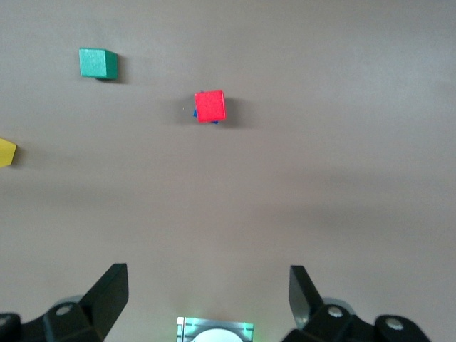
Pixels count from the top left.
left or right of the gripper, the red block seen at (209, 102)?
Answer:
left
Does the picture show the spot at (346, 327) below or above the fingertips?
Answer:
below
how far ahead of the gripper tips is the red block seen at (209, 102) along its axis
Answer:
33.0 centimeters
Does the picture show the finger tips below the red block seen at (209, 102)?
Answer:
yes
